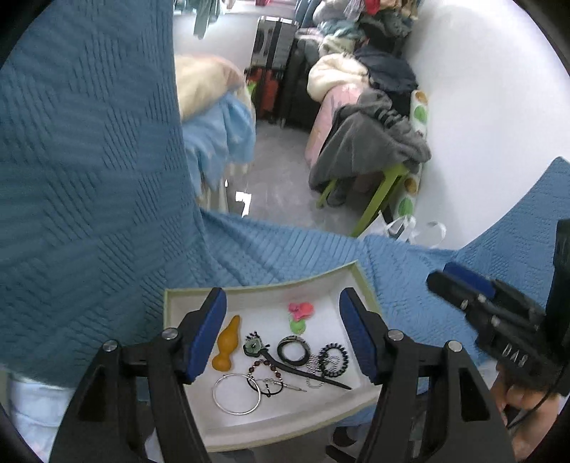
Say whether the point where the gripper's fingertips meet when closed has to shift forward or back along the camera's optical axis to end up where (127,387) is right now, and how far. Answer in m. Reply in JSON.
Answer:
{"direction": "back", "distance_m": 0.079}

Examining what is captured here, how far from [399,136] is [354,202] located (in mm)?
550

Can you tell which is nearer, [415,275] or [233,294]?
[233,294]

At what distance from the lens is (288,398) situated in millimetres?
246

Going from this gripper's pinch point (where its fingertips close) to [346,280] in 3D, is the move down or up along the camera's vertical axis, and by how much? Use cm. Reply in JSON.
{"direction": "down", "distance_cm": 2.8}

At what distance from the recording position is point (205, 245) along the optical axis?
1.189 feet

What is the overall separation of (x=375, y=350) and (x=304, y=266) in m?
0.315

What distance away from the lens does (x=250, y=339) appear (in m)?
0.289

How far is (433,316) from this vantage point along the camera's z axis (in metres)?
0.376

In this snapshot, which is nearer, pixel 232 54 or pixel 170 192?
pixel 170 192

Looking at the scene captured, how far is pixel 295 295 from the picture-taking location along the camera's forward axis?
29.6cm

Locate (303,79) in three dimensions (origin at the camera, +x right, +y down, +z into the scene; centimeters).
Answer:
(14.1, -102.6, 118.0)

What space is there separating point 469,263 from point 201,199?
739mm

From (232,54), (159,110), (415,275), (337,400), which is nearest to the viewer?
(159,110)

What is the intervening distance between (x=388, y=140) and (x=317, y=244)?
516 mm

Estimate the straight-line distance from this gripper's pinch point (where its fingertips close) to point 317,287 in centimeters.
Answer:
17.5

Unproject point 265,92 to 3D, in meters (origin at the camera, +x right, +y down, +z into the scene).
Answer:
(-0.119, -1.038, 1.347)

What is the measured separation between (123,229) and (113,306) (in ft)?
0.254

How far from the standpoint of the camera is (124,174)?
16.8cm

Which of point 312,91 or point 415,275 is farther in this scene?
point 312,91

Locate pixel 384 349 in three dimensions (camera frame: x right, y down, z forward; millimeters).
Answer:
(40, 45, 71)

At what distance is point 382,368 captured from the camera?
0.062m

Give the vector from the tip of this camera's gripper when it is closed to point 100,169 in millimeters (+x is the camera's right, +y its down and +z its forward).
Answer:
(-153, -90, 0)

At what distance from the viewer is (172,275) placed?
28.1 cm

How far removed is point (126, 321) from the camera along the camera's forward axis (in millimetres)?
175

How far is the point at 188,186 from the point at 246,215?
24.81 inches

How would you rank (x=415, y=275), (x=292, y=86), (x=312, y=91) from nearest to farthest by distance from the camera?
(x=415, y=275) < (x=312, y=91) < (x=292, y=86)
